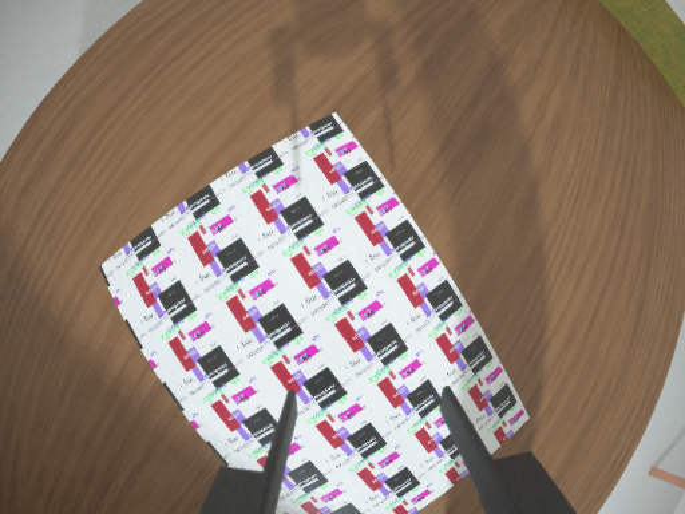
**Question:** Between the spot at [19, 220] and the sheet of paper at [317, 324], which lies closer to the gripper fingers?
**Answer:** Go with the sheet of paper.

**Question:** how far forward along the gripper's axis is the spot at [436, 47] relative to the finger tips
**Answer:** Around 6.0 in to go.

**Question:** sideways move needed to align with the spot at [436, 47]?
**Answer:** It's 3.0 in to the right.

**Question:** The spot at [503, 418]: lateral and vertical shift needed to align the TCP?
**Answer:** About 4.7 in to the right and 3.2 in down.

**Question:** For the hand to aim right at the spot at [436, 47], up or down according to its camera?
**Answer:** The gripper should go up.

**Question:** What advance is still needed to bring the fingertips level with the spot at [503, 418]?
**Answer:** That'd be 3.2 in.

